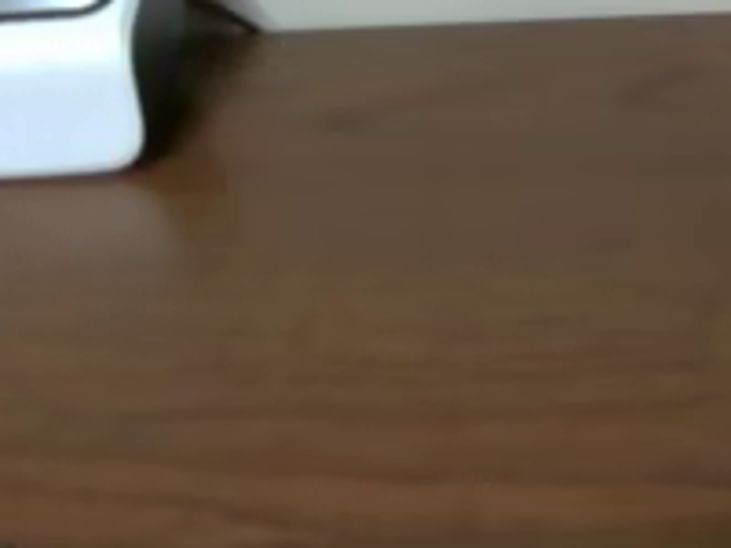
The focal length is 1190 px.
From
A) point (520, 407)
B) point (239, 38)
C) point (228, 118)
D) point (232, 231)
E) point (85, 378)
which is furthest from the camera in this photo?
point (239, 38)

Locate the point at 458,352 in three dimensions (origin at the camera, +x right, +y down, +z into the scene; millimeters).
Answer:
(32, 26, 394)

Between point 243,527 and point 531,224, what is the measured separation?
6.55 inches

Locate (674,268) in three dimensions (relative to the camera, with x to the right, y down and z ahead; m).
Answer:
(0.109, -0.002, 0.411)

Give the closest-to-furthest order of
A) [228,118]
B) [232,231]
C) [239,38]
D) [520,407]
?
1. [520,407]
2. [232,231]
3. [228,118]
4. [239,38]

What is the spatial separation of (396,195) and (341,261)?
0.046 m

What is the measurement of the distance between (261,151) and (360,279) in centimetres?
11.5

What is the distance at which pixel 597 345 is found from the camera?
38.4 cm

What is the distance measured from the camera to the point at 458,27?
614mm

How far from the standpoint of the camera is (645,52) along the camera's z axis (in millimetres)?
560

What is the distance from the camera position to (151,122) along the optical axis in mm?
529

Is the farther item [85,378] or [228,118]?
[228,118]

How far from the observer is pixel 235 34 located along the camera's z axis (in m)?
0.638

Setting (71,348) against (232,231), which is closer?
(71,348)

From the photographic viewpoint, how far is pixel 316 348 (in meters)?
0.409

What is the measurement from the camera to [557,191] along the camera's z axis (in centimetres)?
46.6

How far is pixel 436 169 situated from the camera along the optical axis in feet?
1.621

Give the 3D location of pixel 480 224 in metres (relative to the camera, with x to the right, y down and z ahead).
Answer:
(0.045, -0.019, 0.457)

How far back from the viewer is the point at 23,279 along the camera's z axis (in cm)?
47.4

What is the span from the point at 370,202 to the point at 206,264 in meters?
0.068

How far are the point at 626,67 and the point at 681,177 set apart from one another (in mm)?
104

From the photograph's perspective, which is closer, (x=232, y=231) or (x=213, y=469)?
(x=213, y=469)

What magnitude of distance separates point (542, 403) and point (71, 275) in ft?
0.637
